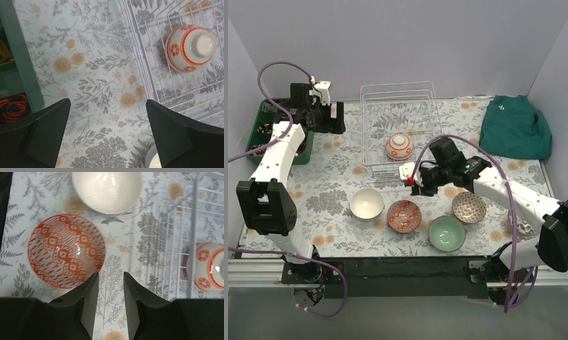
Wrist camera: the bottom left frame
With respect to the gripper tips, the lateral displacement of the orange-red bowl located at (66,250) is 8.5 centimetres to the left.
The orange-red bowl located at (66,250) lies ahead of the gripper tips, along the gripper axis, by 9.5 centimetres.
